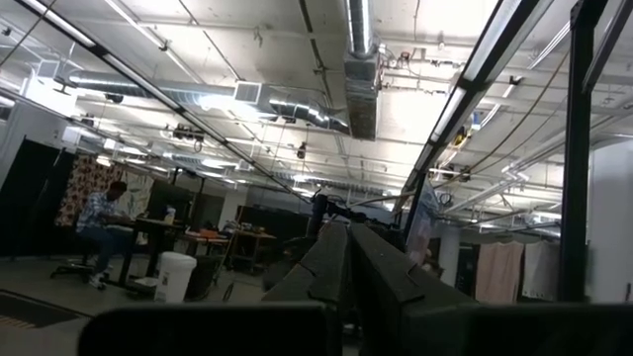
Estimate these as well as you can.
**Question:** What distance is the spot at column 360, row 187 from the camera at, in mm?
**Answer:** Close to 5513 mm.

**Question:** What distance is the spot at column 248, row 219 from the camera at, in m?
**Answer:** I'd estimate 5.495 m.

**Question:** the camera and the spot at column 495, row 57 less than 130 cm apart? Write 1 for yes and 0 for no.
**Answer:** 0

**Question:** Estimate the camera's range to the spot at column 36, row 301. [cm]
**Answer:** I'd say 314.5 cm.

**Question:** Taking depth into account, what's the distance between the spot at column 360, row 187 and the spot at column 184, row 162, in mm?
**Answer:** I get 3119 mm.

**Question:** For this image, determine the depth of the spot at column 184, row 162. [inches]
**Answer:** The depth is 222.1 in.

